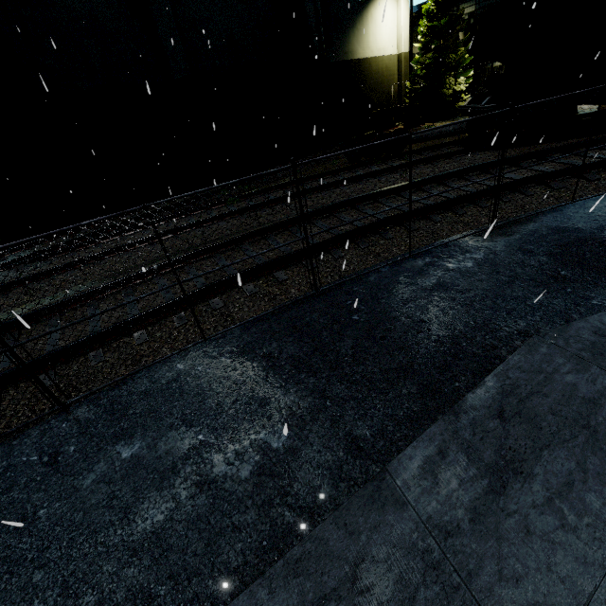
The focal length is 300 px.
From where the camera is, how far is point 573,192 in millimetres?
6887

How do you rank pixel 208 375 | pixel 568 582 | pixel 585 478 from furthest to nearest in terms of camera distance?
pixel 208 375, pixel 585 478, pixel 568 582

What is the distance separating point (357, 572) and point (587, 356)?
2.96m

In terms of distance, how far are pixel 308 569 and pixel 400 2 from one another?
110ft

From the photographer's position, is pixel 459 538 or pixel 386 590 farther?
pixel 459 538

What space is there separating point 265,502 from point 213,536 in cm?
47

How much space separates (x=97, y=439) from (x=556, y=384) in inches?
191

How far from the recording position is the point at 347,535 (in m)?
2.15

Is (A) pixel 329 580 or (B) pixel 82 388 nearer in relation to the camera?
(A) pixel 329 580

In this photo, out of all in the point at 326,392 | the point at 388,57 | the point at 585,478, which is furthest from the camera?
the point at 388,57

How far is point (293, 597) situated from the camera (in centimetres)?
193

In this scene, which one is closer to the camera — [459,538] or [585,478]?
[459,538]

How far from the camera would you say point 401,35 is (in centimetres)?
2425

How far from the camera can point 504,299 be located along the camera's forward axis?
4383 mm

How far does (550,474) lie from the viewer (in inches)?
87.9

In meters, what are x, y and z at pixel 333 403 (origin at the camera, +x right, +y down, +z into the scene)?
(0.34, 1.11, 3.34)

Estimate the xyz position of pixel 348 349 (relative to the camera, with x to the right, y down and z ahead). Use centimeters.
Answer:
(60, 62, 398)

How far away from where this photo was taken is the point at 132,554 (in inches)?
96.4

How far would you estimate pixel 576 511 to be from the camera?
6.65 ft

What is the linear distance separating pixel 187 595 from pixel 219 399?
5.74 feet

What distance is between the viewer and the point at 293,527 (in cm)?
254

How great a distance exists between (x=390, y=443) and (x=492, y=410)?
98 cm

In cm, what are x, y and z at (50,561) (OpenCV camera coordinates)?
(-210, 215, 252)
